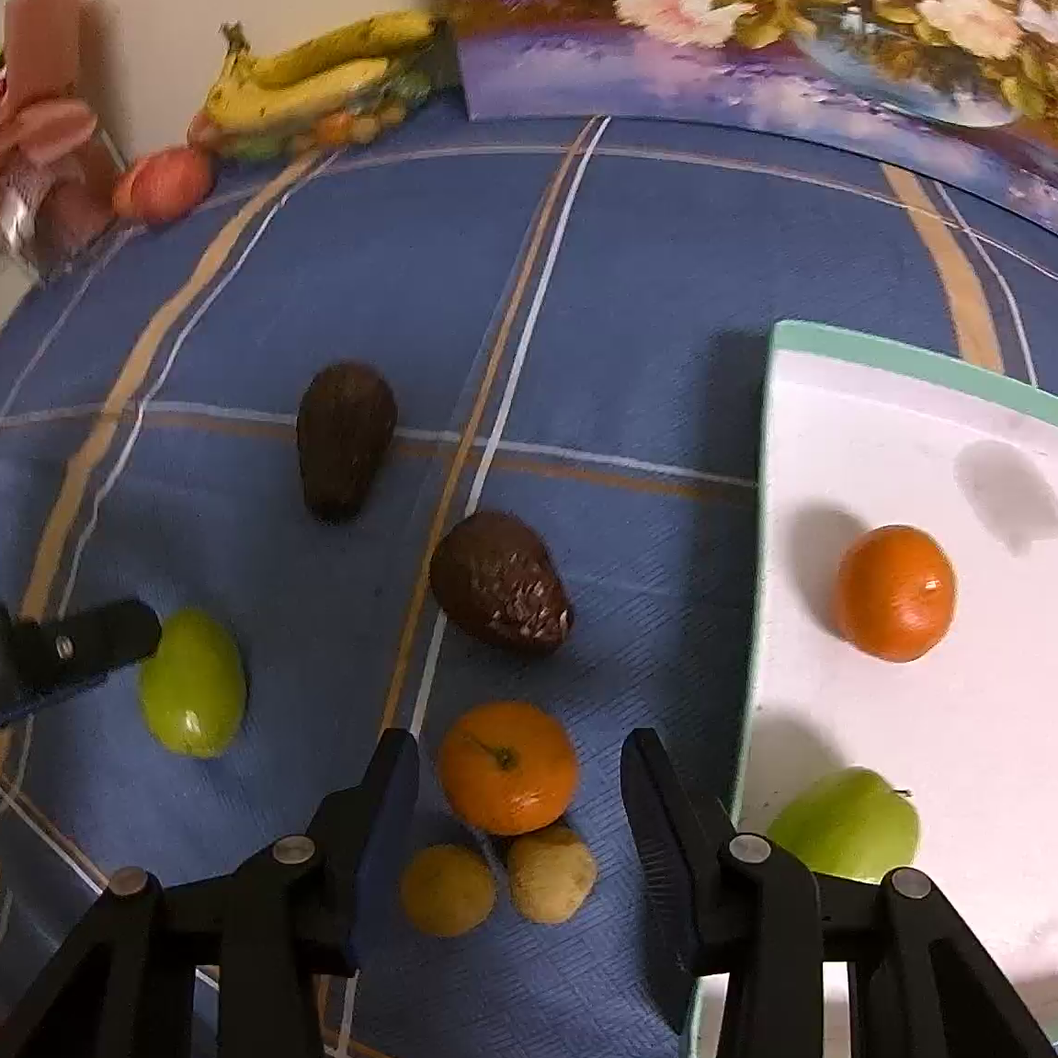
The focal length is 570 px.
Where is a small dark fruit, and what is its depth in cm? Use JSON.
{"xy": [494, 574], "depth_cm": 15.1}
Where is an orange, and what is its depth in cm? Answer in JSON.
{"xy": [896, 578], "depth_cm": 12.4}
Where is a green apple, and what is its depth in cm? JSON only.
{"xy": [850, 827], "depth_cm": 10.5}
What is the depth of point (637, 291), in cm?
20.8
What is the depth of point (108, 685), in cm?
19.1
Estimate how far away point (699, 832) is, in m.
0.078
